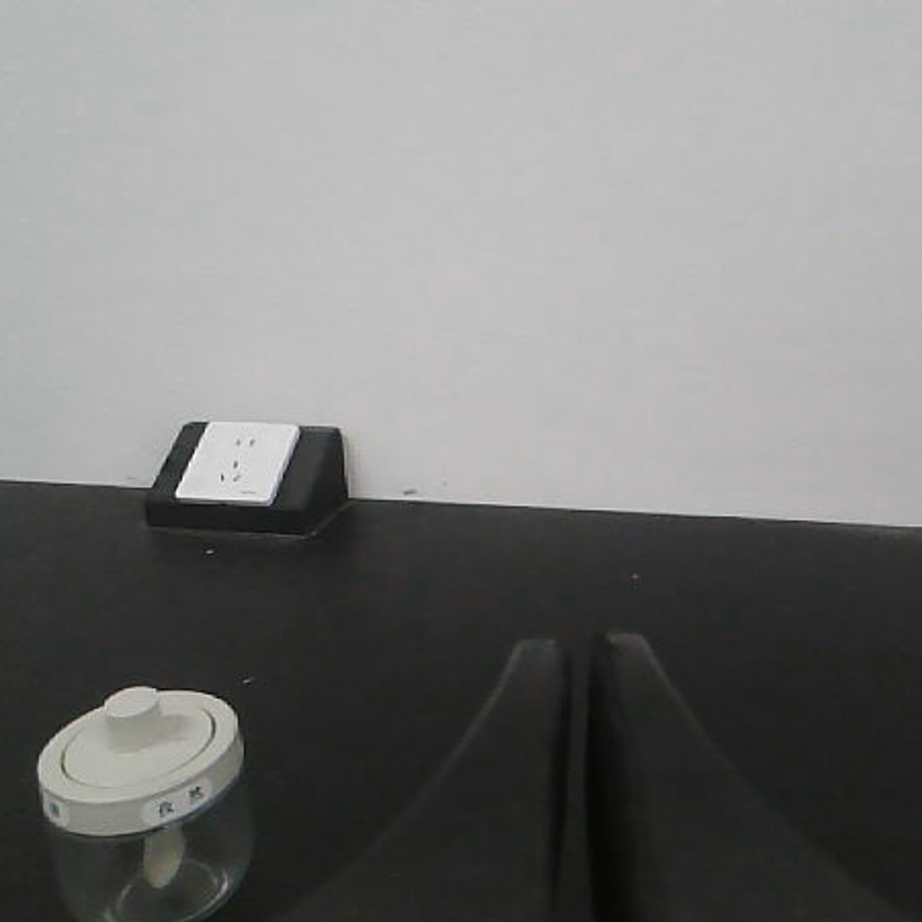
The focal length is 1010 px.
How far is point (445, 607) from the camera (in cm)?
73.3
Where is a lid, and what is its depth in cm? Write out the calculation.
Pixel: (152, 757)
Edge pixels: (124, 689), (153, 827)
Size in pixels = √((153 − 124)² + (827 − 689)²) = 141 px
Actual size ≈ 6.2 cm
Distance from the camera = focal length × actual size / size in pixels = 1010 × 6.2 / 141 = 44.4 cm
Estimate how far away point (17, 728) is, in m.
0.604
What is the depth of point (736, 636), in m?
0.689
